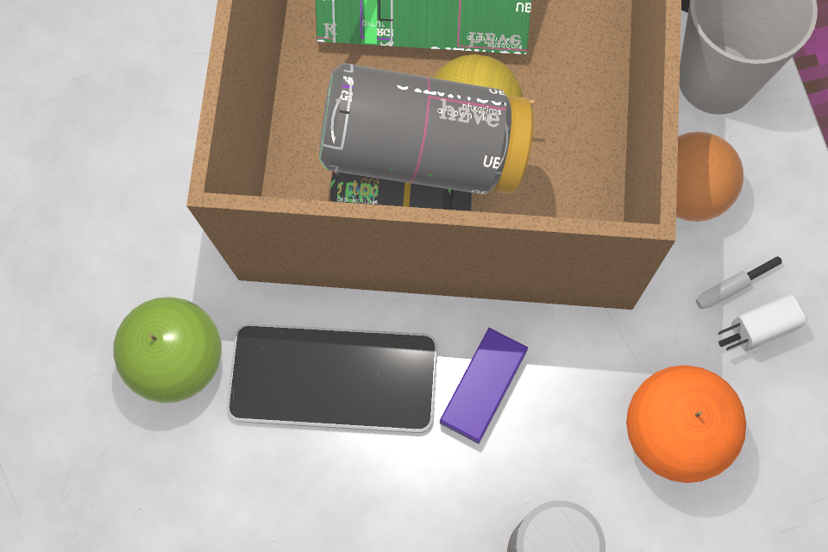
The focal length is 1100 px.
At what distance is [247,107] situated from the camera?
79.1cm

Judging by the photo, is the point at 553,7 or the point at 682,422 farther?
the point at 553,7

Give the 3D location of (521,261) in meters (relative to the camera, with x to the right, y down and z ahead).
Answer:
(0.072, -0.009, 0.734)

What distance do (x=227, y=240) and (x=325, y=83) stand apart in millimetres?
199

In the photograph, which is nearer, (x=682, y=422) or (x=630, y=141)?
(x=682, y=422)

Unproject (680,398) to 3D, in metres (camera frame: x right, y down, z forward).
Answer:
(0.178, 0.081, 0.736)

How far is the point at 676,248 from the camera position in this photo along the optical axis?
84.0cm

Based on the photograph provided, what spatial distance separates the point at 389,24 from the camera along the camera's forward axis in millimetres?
857

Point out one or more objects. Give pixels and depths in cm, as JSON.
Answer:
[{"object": "block", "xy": [483, 385], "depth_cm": 79.9}, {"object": "phone", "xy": [333, 378], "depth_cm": 81.4}]

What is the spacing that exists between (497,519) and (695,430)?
158mm

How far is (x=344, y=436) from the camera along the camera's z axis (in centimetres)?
81.0

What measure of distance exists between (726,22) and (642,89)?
0.378ft

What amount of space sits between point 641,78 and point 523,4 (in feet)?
0.354

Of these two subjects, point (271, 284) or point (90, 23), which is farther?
point (90, 23)

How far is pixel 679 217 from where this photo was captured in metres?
0.819

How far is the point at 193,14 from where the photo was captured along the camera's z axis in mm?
911

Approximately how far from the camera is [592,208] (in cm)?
84.8

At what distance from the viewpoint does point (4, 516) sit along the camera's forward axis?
80.3cm
